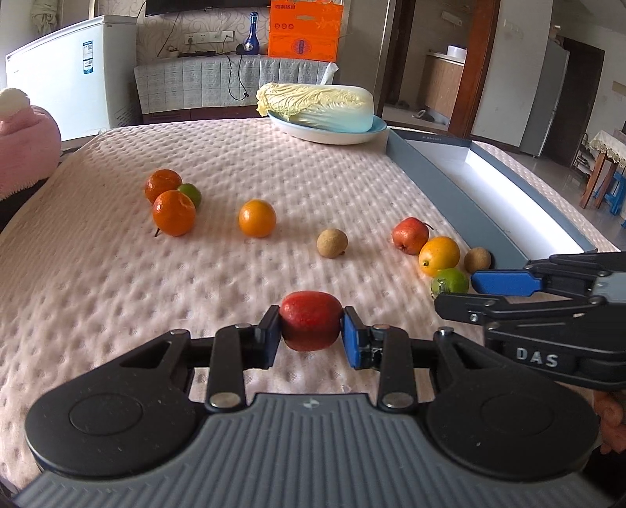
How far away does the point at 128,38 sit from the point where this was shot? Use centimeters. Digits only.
124.1
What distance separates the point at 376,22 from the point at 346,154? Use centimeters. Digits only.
200.6
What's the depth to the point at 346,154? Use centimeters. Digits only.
41.6
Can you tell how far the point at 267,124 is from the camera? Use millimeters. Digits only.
488
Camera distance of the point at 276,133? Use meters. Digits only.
0.456
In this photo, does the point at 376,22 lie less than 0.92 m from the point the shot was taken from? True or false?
False
